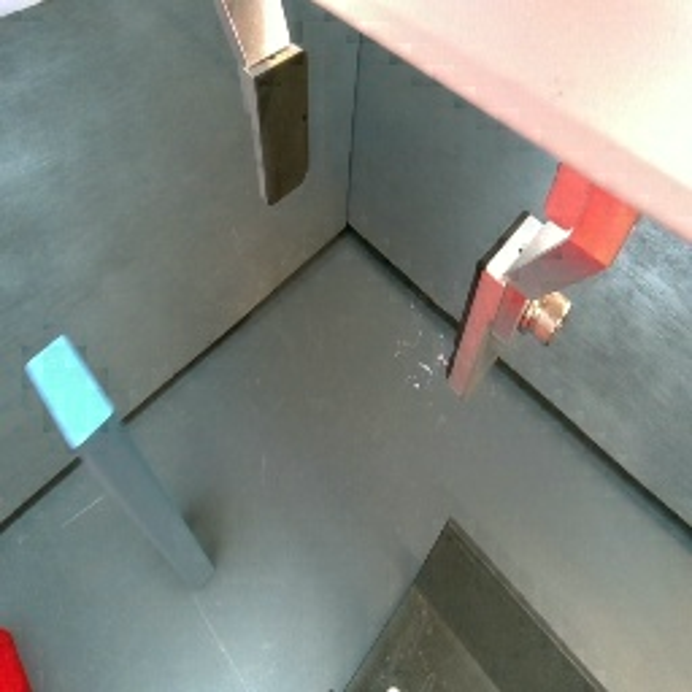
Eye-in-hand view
How much distance separates the camera from pixel (444, 377) in cm? Answer in a sentence. Answer: From the viewpoint of this photo, pixel (444, 377) is 34.0 cm away.
Is pixel (101, 212) nearer to the point the photo was taken from than pixel (239, 609)? Return a boolean. Answer: False
Is the gap between the camera and pixel (644, 339) smaller than 50 cm? Return a boolean. Answer: True
how far is it pixel (309, 579) to pixel (401, 620)
(Unit: cm) Tell me briefly. Answer: Pixel (309, 579) and pixel (401, 620) sit about 6.0 cm from each other.
